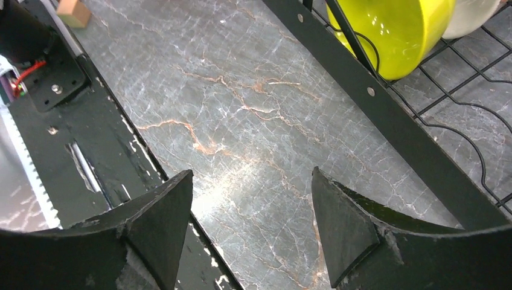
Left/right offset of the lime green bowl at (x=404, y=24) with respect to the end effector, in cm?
Right: 13.1 centimetres.
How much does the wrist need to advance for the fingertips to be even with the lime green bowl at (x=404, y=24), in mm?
142 millimetres.
